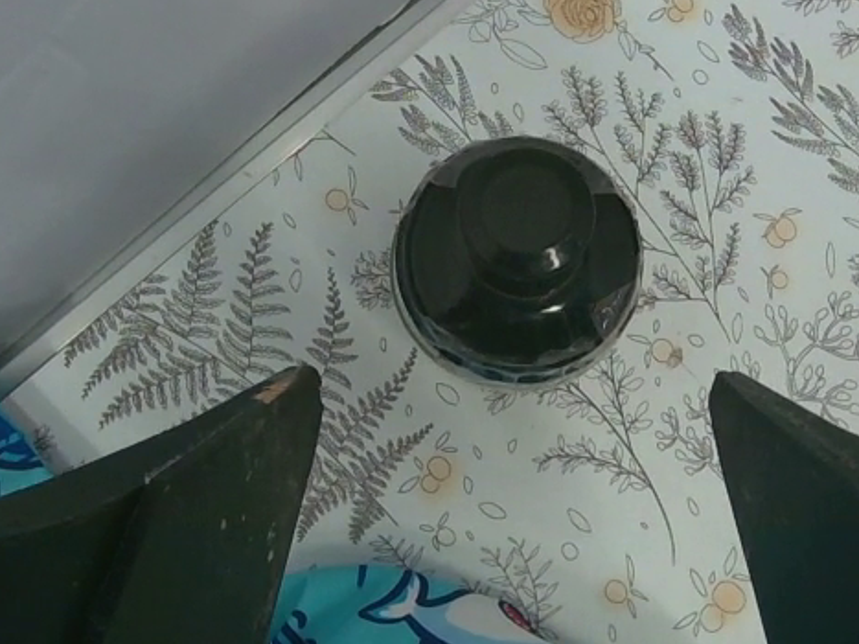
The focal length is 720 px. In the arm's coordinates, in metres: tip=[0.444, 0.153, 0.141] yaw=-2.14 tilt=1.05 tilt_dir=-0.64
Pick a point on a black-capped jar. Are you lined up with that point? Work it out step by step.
Black-capped jar: pixel (517, 247)
Spot straight below the gripper: (506, 391)
Error right in the picture ~ -0.003 m
Error up in the picture ~ 0.024 m
Picture right, in the arm's axes = (cos(yaw), sin(yaw)) = (cos(-2.14), sin(-2.14)) = (-0.539, -0.842)
Picture up, in the arm's axes = (-sin(yaw), cos(yaw)) = (0.842, -0.539)
Move = error right * picture right + error up * picture up = -0.003 * (-0.539, -0.842) + 0.024 * (0.842, -0.539) = (0.022, -0.010) m
Goal = tip + move = (0.444, 0.153) + (0.022, -0.010) = (0.466, 0.143) m
Distance to move = sqrt(0.022**2 + (-0.010)**2) = 0.024 m
Lined up (within 0.02 m)? 0.024 >= 0.02, so no
